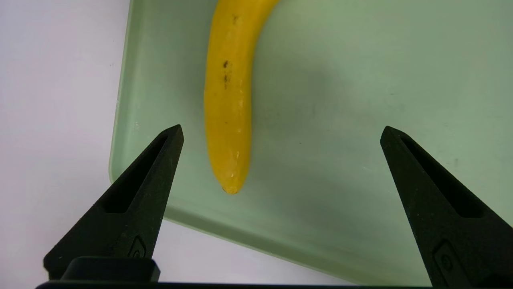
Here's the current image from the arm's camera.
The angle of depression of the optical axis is 76 deg.
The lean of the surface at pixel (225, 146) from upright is 80 deg.
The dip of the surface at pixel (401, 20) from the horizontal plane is 1 deg.
